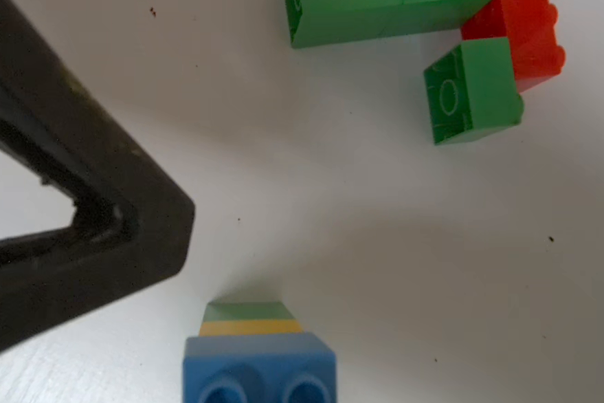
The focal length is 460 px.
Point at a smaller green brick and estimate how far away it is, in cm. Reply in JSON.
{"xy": [475, 104], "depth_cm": 17.0}
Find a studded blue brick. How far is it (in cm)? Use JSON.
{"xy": [260, 382], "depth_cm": 8.7}
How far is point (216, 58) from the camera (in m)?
0.195
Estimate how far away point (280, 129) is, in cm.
19.6
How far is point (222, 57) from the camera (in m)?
0.196
